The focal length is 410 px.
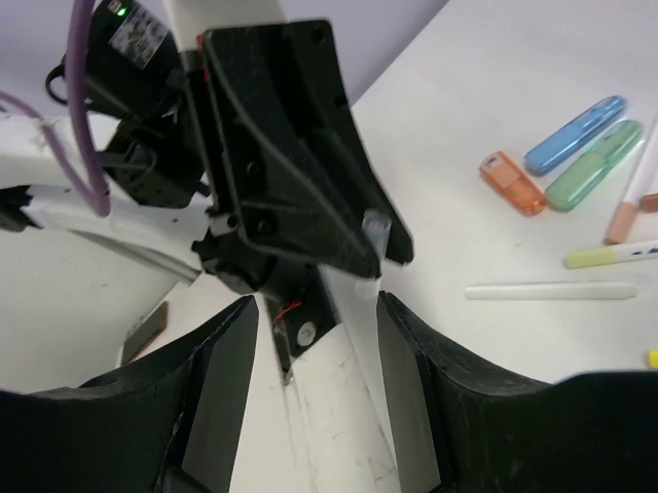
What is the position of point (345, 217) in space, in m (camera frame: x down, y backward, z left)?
(-0.013, -0.161, -0.006)

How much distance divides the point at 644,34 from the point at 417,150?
234 millimetres

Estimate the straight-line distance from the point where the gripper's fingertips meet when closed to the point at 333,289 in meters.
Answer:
0.347

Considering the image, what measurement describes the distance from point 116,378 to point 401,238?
0.116m

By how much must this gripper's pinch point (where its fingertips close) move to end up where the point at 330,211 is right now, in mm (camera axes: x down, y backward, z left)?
(-34, -13, -5)

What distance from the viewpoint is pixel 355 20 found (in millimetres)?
626

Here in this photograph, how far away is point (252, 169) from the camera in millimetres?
195

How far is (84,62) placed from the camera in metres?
0.218

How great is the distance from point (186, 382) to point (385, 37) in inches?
27.29

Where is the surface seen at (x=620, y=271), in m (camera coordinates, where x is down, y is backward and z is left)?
(0.015, -0.277, -0.200)

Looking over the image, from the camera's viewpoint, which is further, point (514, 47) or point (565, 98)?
point (514, 47)

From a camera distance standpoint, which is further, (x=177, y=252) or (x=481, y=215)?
(x=177, y=252)

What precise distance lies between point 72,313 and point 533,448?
0.974m

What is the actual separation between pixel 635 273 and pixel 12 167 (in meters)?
0.500

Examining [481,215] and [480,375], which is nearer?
[480,375]

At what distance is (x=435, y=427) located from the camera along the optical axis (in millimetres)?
67

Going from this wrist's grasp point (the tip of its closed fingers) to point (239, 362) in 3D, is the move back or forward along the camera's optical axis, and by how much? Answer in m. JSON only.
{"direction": "back", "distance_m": 0.033}

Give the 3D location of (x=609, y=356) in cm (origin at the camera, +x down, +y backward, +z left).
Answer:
(7.0, -25.9, -18.0)

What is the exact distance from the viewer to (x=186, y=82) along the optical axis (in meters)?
0.188

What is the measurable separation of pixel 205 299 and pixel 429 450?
0.723 m

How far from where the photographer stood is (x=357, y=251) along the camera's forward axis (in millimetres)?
158

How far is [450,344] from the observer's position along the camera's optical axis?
0.314 ft

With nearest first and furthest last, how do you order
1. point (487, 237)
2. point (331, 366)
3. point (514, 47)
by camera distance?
1. point (487, 237)
2. point (331, 366)
3. point (514, 47)

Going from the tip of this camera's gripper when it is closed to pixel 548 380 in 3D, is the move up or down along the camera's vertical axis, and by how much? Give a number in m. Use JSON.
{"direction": "down", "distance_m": 0.072}

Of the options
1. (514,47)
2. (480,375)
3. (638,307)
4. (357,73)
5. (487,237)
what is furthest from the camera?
(357,73)

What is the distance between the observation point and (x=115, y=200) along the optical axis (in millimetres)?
425

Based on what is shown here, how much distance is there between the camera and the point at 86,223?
0.429m
